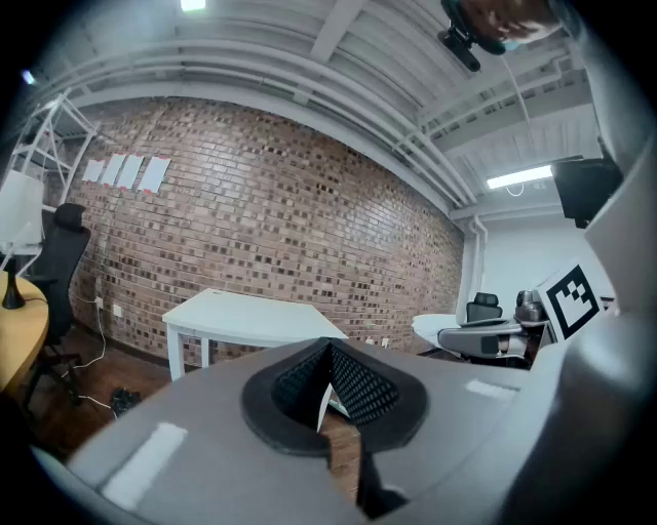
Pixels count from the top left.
<question>For this image, determine the depth of the spot at pixel (x=467, y=223). Tell me briefly.</question>
<answer>Roughly 2.46 m.</answer>
<question>Tell me the distance between the camera and the spot at pixel (x=355, y=288). Tell me briefly.</question>
<answer>Around 1.45 m.</answer>
<question>Check whether the distance from the camera to the spot at pixel (x=295, y=126) is below 0.6 m.</question>
<answer>no</answer>
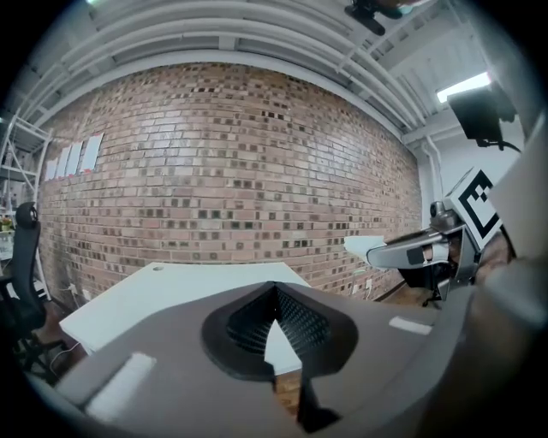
<question>For this image, determine the depth of the spot at pixel (x=238, y=204). Tell me briefly.</question>
<answer>Roughly 0.73 m.</answer>
<question>Tell me the distance between the camera and the spot at pixel (x=250, y=204). Tell me briefly.</question>
<answer>Around 0.74 m.</answer>
<question>Check whether the distance from the camera to the spot at pixel (x=308, y=238) is below 1 m.</question>
<answer>yes</answer>
